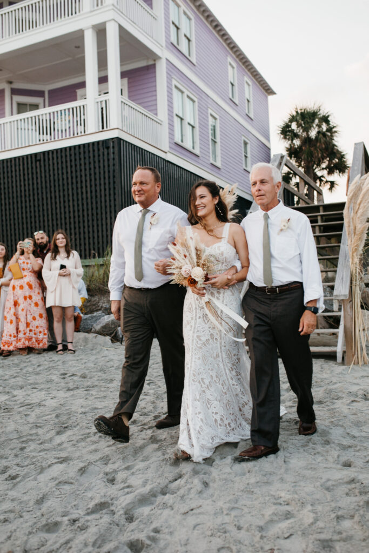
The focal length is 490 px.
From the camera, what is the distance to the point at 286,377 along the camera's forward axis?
599cm

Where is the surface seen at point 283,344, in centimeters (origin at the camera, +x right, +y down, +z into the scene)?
(72, 50, 355)

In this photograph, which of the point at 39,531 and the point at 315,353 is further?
the point at 315,353

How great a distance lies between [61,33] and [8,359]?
30.8 ft

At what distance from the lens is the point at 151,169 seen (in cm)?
404

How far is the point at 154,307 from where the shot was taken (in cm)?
389

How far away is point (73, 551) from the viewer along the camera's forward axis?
232 cm

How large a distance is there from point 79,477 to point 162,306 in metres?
1.38

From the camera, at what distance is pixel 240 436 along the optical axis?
367 cm

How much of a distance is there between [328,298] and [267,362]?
4365 mm

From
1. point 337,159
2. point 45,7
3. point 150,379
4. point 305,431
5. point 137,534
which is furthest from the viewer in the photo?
point 337,159

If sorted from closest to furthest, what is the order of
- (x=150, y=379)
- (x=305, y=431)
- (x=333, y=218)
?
(x=305, y=431) < (x=150, y=379) < (x=333, y=218)

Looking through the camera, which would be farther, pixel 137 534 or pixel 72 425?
pixel 72 425

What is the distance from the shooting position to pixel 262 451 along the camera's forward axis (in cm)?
337

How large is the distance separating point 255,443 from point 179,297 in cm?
128

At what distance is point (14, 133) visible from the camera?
14031mm

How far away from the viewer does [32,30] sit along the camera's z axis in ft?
44.5

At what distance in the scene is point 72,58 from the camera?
1512 centimetres

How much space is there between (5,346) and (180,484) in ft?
20.7

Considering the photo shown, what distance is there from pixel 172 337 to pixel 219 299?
1.82ft

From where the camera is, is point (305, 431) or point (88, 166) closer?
point (305, 431)

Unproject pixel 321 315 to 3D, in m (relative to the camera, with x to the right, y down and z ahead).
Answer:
(2.26, 0.64, 8.05)

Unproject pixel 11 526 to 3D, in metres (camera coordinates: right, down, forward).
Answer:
(-0.93, 1.34, 2.60)
